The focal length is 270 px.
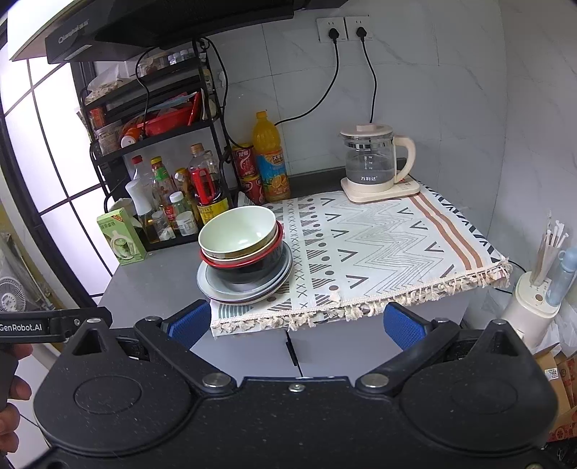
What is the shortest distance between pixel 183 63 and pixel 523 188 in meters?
1.323

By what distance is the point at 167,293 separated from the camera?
56.7 cm

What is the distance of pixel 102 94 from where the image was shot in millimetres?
523

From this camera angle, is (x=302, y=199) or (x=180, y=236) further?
(x=302, y=199)

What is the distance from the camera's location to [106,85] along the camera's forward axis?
1.704 feet

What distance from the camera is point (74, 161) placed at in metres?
0.736

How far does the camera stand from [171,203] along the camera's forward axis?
2.367 feet

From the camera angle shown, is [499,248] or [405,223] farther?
[499,248]

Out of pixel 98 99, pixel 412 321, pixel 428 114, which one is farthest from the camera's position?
pixel 428 114

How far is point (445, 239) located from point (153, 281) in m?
0.721

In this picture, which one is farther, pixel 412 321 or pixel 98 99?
pixel 98 99

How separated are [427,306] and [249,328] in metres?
0.385

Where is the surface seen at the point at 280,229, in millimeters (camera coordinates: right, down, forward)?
(-30, -13, 503)

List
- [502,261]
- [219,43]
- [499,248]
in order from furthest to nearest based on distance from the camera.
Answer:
[499,248] → [219,43] → [502,261]

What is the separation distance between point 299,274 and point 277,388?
495 millimetres

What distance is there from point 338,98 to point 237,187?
17.07 inches

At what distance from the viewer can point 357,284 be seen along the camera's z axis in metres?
0.499

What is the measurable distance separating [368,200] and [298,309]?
0.398 m

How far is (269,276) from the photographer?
0.483m

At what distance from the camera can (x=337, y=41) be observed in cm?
64.7

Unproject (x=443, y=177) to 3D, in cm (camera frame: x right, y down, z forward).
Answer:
(59.6, -23.9, 95.4)

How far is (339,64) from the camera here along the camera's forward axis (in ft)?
2.273

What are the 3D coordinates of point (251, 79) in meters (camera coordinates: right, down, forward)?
(-0.134, -0.466, 0.695)
